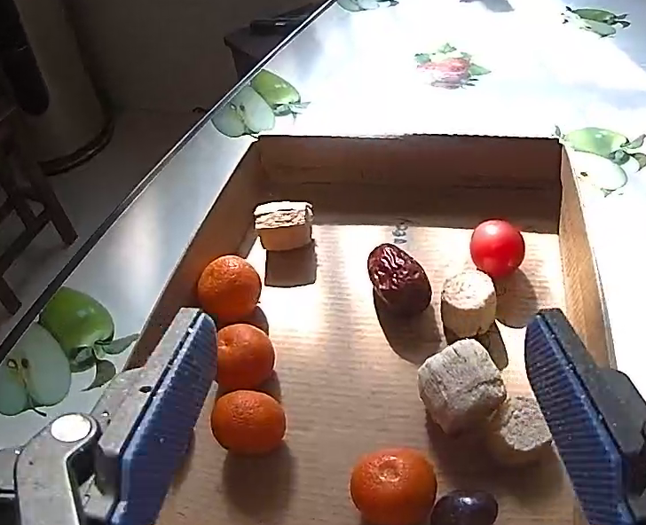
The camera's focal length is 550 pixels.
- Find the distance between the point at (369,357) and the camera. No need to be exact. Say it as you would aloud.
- ten inches
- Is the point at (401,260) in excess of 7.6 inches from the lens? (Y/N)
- Y
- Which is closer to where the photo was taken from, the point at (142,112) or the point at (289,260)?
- the point at (289,260)
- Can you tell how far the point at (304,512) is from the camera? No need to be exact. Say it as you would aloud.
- nine inches
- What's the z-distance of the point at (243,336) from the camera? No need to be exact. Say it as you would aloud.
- ten inches
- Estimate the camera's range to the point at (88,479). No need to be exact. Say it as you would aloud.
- three inches
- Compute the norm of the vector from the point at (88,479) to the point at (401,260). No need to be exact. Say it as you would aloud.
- eight inches
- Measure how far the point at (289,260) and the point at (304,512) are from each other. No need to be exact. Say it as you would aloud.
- six inches
